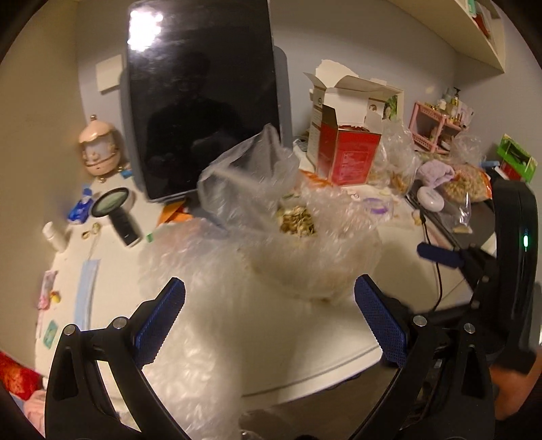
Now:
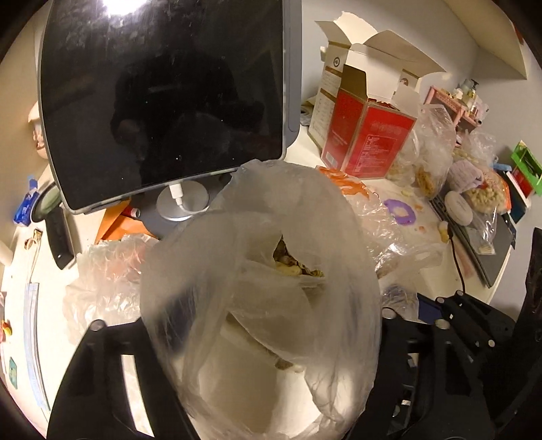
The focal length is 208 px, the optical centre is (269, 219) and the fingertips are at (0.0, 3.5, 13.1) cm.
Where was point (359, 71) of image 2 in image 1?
[330, 108]
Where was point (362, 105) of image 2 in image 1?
[336, 131]
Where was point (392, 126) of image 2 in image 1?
[363, 143]
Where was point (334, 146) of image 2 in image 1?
[323, 163]
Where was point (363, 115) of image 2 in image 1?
[338, 138]
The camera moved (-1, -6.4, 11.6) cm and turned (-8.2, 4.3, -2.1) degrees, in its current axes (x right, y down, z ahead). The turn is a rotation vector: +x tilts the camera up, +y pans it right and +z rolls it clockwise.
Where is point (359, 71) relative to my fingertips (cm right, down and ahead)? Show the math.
Match in image 1: (330, 108)
Lens distortion: too large to triangulate
Estimated depth ≈ 18.4 cm
Right of the camera ≈ 10.8 cm
Down from the camera ≈ -17.6 cm
Offset = (right, down, depth) - fingertips = (10.8, -17.6, 18.4) - (0.0, 3.5, 13.1) = (10.8, -21.1, 5.3) cm
Between the fingers? no
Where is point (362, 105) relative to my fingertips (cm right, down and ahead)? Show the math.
Match in image 1: (336, 131)
Lens distortion: too large to triangulate
Estimated depth ≈ 20.7 cm
Right of the camera ≈ 11.4 cm
Down from the camera ≈ -13.9 cm
Offset = (right, down, depth) - fingertips = (11.4, -13.9, 20.7) - (0.0, 3.5, 13.1) = (11.4, -17.4, 7.6) cm
Between the fingers? no
